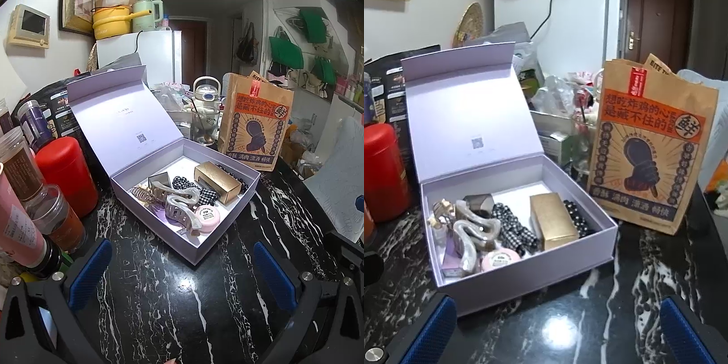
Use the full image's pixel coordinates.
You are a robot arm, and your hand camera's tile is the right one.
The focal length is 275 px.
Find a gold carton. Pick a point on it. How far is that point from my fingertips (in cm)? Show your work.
Where the fingertips would meet: at (560, 293), depth ≈ 12.9 cm
Gold carton: at (553, 219), depth ≈ 36.4 cm
Forward = object depth − fingertip depth = 36.4 − 12.9 = 23.5 cm
Right of the fingertips ≈ -0.8 cm
Down from the fingertips ≈ -3.4 cm
Distance = √(forward² + right² + down²) = √(23.5² + (-0.8)² + (-3.4)²) = 23.8 cm
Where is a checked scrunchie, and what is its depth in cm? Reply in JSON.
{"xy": [510, 226], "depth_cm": 37.8}
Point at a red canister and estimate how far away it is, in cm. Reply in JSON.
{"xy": [377, 170], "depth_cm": 35.7}
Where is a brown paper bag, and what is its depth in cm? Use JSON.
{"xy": [653, 146], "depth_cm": 34.6}
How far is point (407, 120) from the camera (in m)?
0.45
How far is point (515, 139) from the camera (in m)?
0.47
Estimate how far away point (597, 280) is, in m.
0.34
